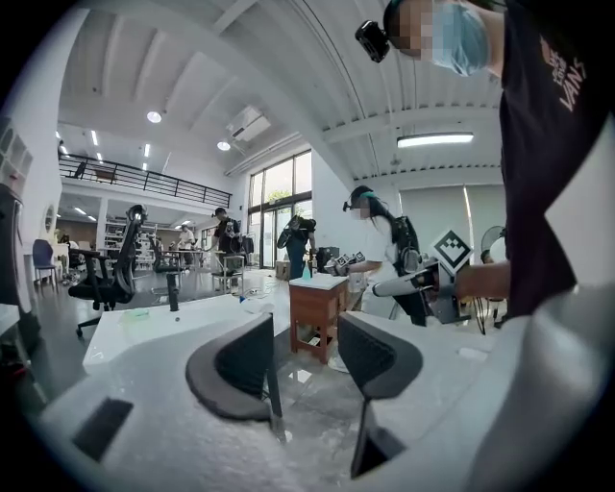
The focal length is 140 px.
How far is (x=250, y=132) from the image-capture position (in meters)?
4.42

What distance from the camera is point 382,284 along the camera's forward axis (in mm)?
244

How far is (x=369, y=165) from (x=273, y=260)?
4.46m

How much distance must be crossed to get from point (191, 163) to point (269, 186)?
12.006 feet

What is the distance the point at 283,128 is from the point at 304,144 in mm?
1189

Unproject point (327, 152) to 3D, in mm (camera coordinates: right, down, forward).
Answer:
(313, -1517, 2172)

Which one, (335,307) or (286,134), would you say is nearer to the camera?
(335,307)

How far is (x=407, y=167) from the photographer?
9.181 feet

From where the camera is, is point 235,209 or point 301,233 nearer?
point 301,233

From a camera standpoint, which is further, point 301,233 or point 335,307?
point 301,233

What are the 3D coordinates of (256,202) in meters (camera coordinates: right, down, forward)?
(-2.362, -1.865, 6.225)

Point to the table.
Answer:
[144, 331]

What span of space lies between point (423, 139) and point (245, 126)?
501.4 centimetres

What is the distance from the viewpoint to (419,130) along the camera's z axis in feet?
5.29

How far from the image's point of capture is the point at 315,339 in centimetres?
135.7

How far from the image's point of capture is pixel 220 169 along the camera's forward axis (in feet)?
19.73

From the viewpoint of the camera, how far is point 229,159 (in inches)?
243.25

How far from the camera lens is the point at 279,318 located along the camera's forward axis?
1546 mm
